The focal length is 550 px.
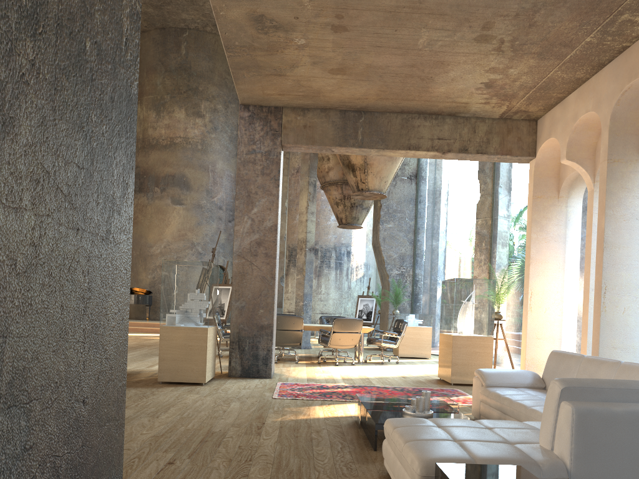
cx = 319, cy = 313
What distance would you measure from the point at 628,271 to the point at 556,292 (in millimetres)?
1948

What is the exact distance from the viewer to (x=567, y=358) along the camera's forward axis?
4.77 meters

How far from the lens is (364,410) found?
4.60 metres

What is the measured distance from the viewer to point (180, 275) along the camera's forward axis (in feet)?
148

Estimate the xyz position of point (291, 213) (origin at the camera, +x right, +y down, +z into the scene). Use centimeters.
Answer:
(-111, -390, 2140)

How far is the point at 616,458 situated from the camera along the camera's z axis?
2468 millimetres

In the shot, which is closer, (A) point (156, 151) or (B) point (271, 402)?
(B) point (271, 402)

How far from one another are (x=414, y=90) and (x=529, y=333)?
148 inches

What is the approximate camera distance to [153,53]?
2113 cm

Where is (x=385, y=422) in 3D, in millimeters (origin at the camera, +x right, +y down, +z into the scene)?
(410, 673, 3386)

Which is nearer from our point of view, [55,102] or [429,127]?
[55,102]

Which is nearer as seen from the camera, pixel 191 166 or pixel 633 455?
pixel 633 455

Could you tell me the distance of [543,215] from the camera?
26.0 ft

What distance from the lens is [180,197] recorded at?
21009mm

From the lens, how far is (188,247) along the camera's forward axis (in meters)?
21.1

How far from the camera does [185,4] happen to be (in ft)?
63.2

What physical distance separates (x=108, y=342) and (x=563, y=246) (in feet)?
26.2

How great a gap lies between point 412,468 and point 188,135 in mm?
20713

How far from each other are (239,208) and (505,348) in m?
21.8

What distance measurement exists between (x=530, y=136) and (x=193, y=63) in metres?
16.9

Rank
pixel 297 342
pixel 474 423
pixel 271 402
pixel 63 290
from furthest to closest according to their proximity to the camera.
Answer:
1. pixel 297 342
2. pixel 271 402
3. pixel 474 423
4. pixel 63 290

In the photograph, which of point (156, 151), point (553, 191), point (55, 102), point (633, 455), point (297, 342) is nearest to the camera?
point (55, 102)

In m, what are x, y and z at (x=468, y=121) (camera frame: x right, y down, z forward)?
(2.14, -2.74, 7.83)
